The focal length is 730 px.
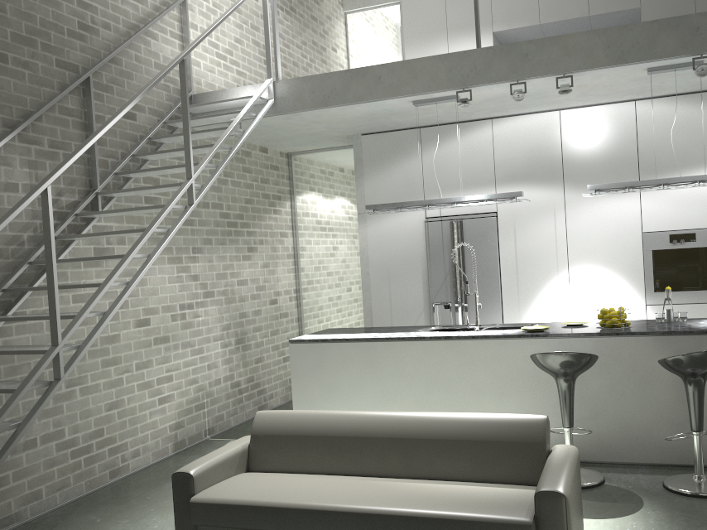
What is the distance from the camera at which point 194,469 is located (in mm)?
4003

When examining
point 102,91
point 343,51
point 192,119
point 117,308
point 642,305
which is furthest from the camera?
point 343,51

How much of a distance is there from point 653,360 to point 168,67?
4.04m

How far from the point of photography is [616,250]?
7.14 m

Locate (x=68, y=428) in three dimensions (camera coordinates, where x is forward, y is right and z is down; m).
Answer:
(5.33, -2.08, 1.19)

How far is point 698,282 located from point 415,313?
278cm

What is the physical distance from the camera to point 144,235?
15.9 feet

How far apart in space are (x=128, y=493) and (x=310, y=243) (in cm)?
422

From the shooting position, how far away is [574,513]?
3.41 m

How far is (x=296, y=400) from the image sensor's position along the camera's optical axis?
629 centimetres

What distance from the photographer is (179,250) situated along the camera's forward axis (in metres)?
6.77

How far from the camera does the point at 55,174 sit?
13.4ft

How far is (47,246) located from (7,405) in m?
0.88

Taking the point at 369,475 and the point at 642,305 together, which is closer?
the point at 369,475

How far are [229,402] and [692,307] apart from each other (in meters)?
4.60

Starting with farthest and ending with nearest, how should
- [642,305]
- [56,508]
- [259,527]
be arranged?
[642,305] → [56,508] → [259,527]

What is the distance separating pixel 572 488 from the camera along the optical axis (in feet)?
11.3

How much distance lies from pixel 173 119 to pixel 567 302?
420cm

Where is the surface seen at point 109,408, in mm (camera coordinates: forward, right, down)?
(5757, -1917, 1130)

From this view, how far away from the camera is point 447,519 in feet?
11.1

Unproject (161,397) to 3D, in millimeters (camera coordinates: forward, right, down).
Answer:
(6395, -1673, 1161)

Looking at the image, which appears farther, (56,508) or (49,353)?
(56,508)
